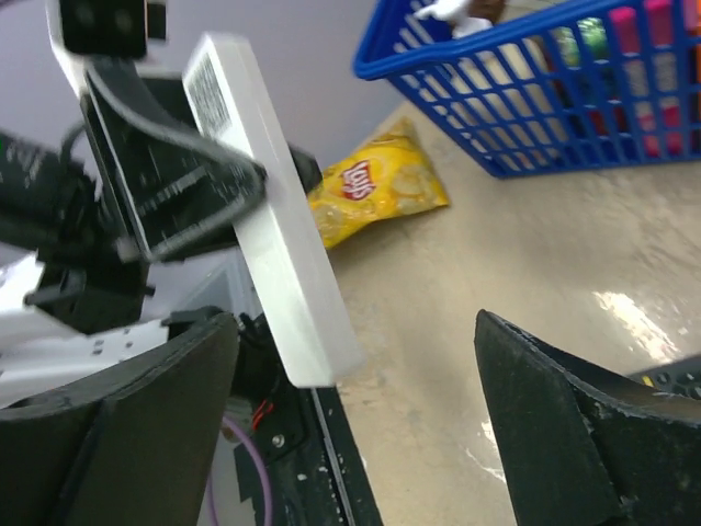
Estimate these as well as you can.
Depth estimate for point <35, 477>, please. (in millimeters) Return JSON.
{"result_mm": 58}
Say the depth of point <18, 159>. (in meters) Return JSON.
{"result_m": 0.247}
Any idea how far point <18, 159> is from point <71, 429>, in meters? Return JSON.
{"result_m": 0.249}
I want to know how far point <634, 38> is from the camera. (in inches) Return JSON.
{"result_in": 9.9}
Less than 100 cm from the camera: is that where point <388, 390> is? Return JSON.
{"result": true}
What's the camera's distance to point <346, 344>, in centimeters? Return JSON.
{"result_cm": 17.3}
